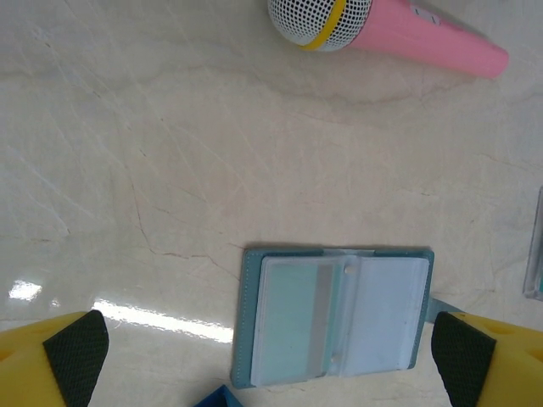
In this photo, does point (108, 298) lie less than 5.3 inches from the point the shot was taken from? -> No.
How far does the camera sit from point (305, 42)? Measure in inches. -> 7.2 inches.
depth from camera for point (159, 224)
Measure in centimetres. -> 20.6 centimetres.
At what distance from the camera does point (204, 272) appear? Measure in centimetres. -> 22.0 centimetres.
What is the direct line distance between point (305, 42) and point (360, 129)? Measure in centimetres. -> 7.6 centimetres.
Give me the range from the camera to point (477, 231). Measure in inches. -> 11.1 inches.
